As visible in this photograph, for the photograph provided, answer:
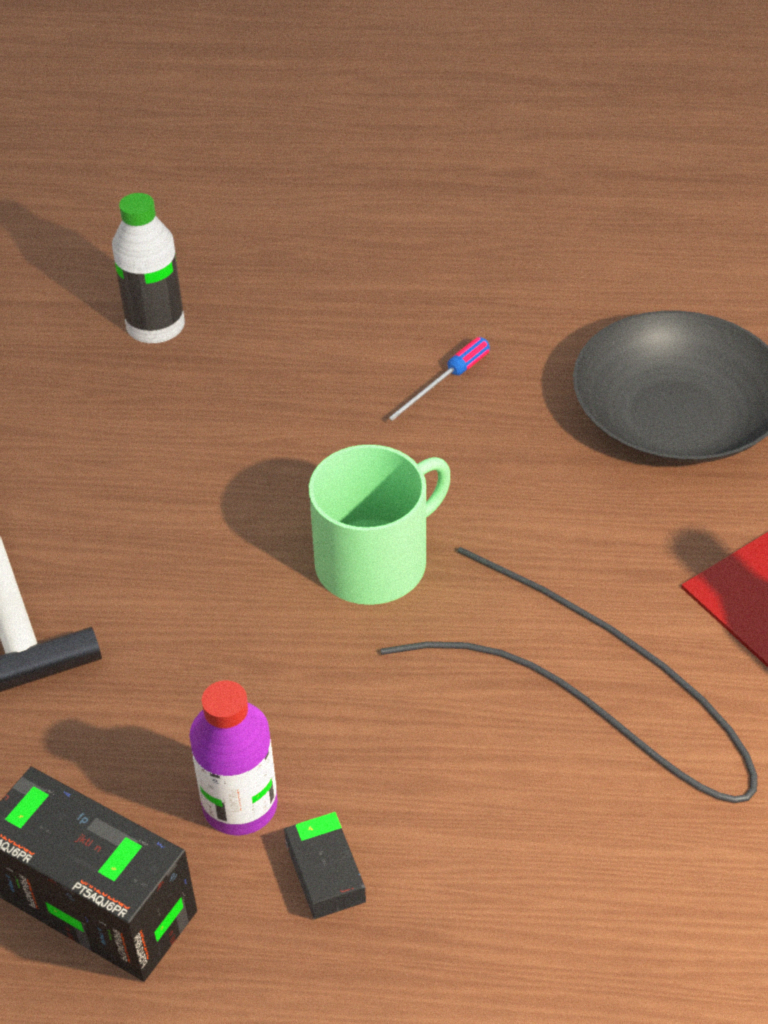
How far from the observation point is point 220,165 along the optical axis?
5.697ft

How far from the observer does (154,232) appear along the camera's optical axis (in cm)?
148.3

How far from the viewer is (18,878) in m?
1.13

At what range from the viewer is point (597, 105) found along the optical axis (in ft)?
5.89

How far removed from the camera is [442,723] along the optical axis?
126.8cm

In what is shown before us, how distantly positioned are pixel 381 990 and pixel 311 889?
82mm

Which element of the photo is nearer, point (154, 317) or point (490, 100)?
point (154, 317)

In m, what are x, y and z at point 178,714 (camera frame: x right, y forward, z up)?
(-0.155, 1.278, -0.152)

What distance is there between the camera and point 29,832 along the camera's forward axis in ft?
3.66

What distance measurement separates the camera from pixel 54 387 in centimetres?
152.0

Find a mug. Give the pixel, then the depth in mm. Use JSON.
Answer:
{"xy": [372, 501], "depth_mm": 1385}

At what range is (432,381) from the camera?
1.52m

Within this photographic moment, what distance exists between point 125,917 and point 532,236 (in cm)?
83.8

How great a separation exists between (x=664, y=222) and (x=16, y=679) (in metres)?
0.79

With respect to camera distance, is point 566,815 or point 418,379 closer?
point 566,815

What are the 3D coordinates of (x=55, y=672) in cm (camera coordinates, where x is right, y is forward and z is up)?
(-25.0, 129.3, -12.2)

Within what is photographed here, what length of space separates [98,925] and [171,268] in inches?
24.93

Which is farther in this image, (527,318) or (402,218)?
(402,218)
